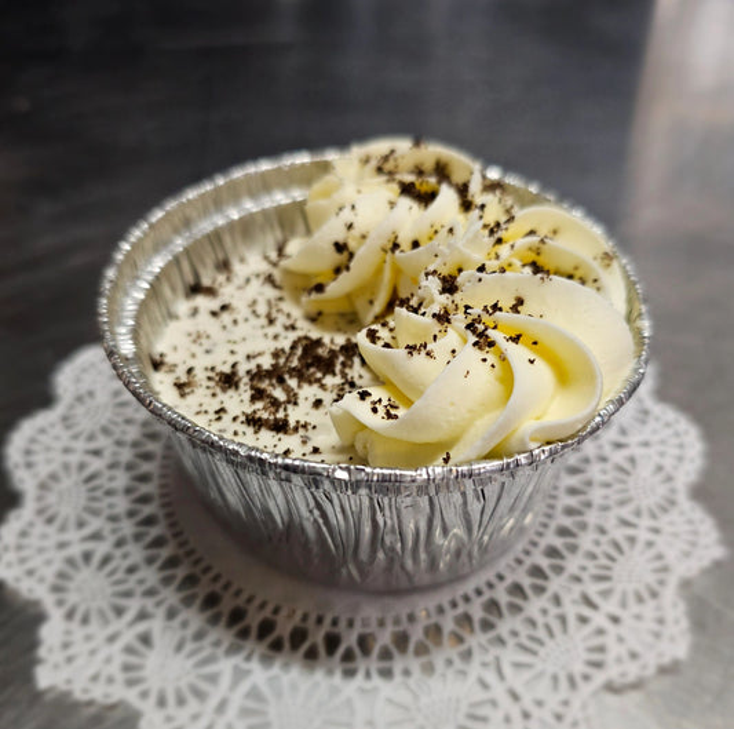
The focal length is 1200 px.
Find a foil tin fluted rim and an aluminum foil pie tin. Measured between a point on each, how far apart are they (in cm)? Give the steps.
Foil tin fluted rim: at (346, 471), depth ~ 18.3 cm
Aluminum foil pie tin: at (296, 489), depth ~ 18.9 cm
Offset across the image ~ 0.9 cm
Depth offset = 18.9 - 18.3 = 0.6 cm
Straight-line distance = sqrt(offset across the image**2 + depth offset**2) = sqrt(0.9**2 + 0.6**2) = 1.1 cm
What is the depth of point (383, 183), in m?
0.237
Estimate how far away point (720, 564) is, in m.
0.221
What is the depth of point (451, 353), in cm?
19.9
